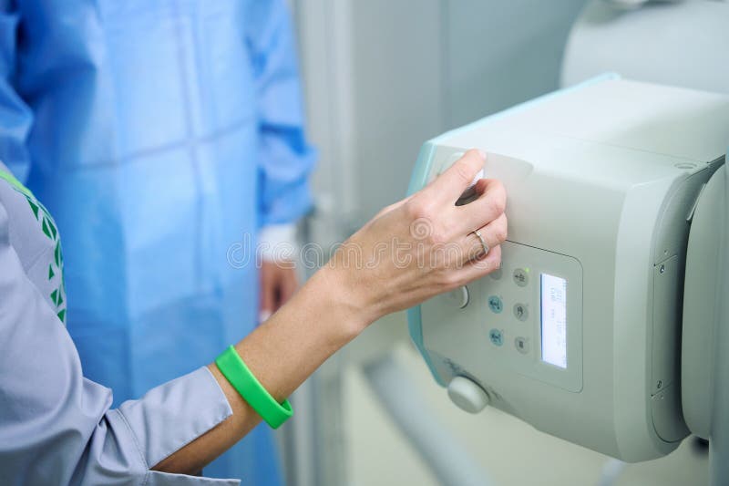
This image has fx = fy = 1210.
Operator: From end to end, how long is the display screen, in millimeters? Reply in plain English.
Robot: The overall length of the display screen works out to 68 mm.
Operator: Please estimate the real-world length of the green silicone wristband, taking its longest visible dimension. Answer in millimeters. Reply in plain English.
Robot: The estimated length of the green silicone wristband is 71 mm.
Operator: distance the control panel at [518, 316] and the display screen at [554, 320]
Answer in millimeters. Reply in plain English.
Robot: The straight-line distance between the control panel at [518, 316] and the display screen at [554, 320] is 30 mm.
